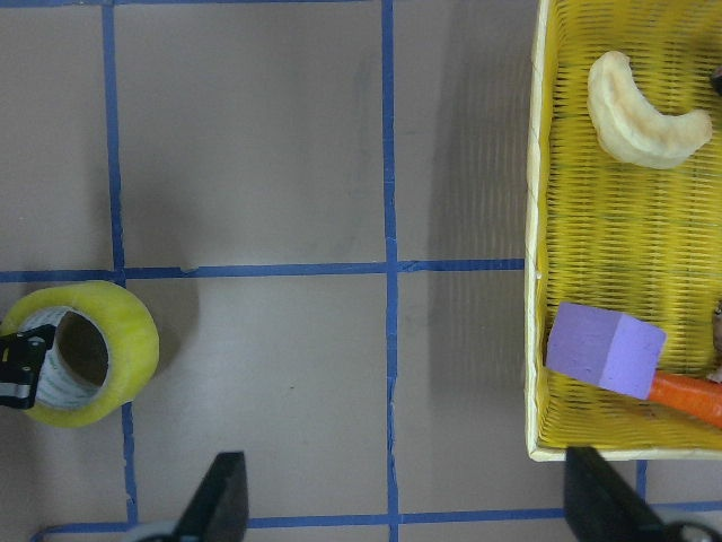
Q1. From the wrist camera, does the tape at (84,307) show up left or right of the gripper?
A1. Left, as far as I can tell.

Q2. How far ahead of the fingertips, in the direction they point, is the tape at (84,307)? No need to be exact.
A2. 24 centimeters ahead.

